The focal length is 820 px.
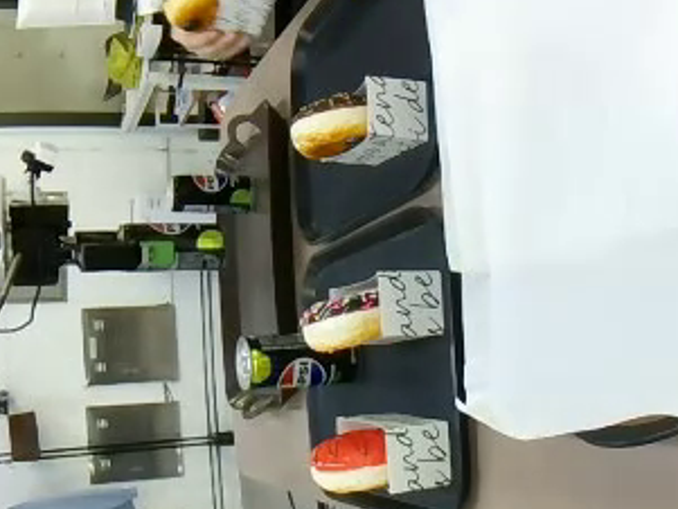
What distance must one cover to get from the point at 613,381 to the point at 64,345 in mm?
3845

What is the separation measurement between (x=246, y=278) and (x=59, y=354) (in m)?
3.235

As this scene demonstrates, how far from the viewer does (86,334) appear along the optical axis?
12.948ft

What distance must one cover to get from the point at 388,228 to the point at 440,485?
0.679 feet

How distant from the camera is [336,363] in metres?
0.746

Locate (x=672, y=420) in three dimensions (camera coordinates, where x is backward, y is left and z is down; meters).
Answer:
(-0.365, -0.159, 0.076)

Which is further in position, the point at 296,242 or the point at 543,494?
the point at 296,242

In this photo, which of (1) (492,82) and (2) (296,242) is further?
(2) (296,242)

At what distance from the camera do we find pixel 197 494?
391.7cm

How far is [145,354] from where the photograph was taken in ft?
13.128

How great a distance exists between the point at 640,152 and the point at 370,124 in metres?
0.269

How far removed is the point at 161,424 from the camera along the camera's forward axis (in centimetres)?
394.8

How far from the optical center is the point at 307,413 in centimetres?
82.4

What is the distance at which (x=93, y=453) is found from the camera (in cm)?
383.7

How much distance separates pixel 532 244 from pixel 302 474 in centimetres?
49.9

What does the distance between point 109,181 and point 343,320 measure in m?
3.747

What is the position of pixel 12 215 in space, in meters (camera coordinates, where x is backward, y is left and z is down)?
(-0.742, 0.309, -0.045)

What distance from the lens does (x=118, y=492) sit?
12.546 feet

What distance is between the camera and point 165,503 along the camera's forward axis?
3.875 metres

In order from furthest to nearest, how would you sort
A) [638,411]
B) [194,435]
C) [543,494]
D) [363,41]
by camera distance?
1. [194,435]
2. [363,41]
3. [543,494]
4. [638,411]

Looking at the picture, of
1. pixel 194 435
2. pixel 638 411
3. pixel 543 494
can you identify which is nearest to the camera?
pixel 638 411

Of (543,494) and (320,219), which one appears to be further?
(320,219)

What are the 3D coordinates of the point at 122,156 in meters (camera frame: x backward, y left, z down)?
(-4.208, 1.130, -0.531)
